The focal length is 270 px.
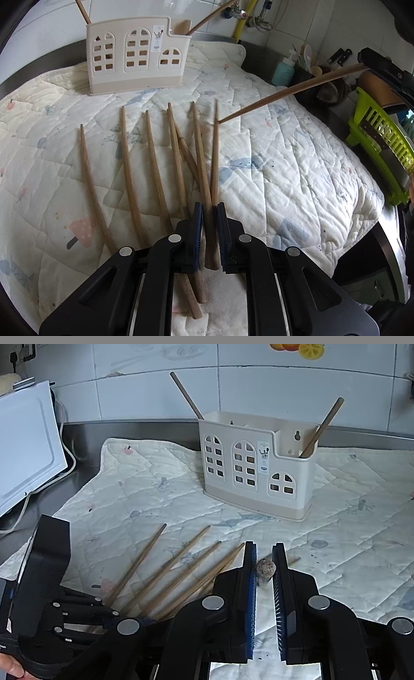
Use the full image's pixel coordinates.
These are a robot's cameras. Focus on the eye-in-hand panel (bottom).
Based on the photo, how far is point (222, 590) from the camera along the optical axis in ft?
0.303

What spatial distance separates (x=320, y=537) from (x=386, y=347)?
349 millimetres

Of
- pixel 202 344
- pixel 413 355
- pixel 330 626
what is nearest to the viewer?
pixel 330 626

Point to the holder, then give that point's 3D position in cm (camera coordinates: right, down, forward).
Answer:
[256, 464], at (7.3, -7.0, 39.6)

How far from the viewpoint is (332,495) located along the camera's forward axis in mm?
454

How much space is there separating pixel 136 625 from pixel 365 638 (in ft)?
0.213

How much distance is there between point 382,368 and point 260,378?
0.228 metres

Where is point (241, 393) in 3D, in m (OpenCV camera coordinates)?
(0.060, -0.224, 0.480)

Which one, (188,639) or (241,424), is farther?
(241,424)

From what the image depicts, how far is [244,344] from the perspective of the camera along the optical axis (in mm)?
424

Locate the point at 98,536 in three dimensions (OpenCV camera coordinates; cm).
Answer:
(-18.2, 4.3, 43.0)

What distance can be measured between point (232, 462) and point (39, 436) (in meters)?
0.493

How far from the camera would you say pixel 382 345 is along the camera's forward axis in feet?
1.070

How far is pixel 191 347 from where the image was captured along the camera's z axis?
462 mm

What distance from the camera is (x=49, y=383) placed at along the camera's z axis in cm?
58.5

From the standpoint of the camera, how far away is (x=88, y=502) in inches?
20.71

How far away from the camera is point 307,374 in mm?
413

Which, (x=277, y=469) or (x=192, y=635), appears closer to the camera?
(x=192, y=635)
